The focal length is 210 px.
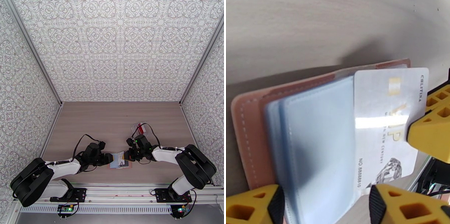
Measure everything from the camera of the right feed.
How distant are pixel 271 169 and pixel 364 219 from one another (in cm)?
15.2

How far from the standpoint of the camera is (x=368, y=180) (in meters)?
0.141

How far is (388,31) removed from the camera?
16.8cm

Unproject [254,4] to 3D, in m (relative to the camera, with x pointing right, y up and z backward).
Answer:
(-0.034, 0.045, -0.073)

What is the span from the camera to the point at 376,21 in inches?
5.86

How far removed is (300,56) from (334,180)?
71mm

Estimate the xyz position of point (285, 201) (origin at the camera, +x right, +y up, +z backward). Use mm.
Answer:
(-25, -45, -95)

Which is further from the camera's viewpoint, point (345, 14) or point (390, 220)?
point (345, 14)

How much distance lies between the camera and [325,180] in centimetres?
11.1

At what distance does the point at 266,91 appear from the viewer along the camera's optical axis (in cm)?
8.1

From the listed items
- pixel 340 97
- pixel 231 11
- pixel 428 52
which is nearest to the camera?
pixel 231 11

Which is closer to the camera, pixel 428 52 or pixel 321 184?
pixel 321 184

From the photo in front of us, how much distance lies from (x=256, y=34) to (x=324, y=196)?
3.59 inches

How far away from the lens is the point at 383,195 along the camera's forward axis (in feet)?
0.266

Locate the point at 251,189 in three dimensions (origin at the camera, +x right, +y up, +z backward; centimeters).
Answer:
(-3.8, -3.5, -8.3)

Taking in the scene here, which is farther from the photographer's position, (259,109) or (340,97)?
(340,97)

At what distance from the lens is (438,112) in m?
0.135

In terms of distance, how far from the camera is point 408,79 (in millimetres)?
124

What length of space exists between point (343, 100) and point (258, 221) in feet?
0.238

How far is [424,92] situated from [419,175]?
0.278 metres

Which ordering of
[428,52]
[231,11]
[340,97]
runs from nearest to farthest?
[231,11]
[340,97]
[428,52]

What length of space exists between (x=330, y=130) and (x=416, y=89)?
2.48 inches

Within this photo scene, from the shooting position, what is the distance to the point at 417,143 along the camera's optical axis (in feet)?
0.443
